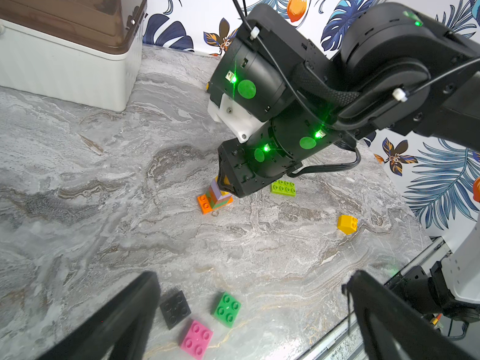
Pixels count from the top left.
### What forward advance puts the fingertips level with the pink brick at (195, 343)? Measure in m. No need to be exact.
About 0.08m.

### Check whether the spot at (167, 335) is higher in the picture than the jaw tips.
Nope.

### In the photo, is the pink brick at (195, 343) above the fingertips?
Nope.

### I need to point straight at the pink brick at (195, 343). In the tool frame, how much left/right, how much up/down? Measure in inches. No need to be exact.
Left by 3in / down by 9in.

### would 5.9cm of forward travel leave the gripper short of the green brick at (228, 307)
Yep.

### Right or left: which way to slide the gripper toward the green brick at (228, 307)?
Left.

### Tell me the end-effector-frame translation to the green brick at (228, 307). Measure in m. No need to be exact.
Left by 0.04m / down by 0.23m / forward by 0.12m.

